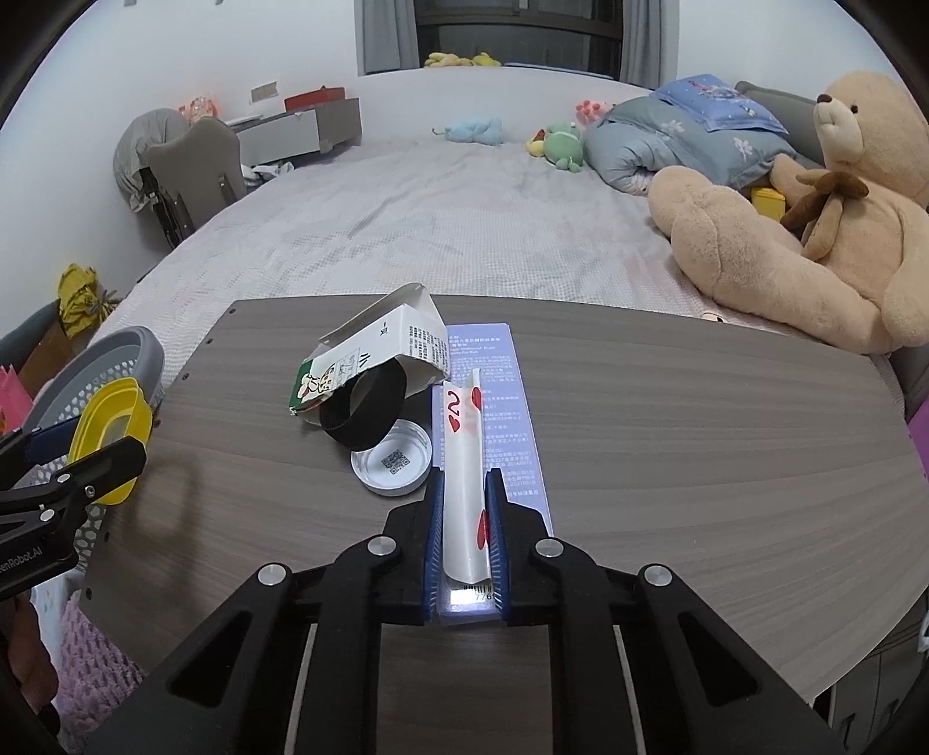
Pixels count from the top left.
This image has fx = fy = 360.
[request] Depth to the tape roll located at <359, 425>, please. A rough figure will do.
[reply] roughly 15 centimeters
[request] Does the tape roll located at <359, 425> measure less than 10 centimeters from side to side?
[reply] yes
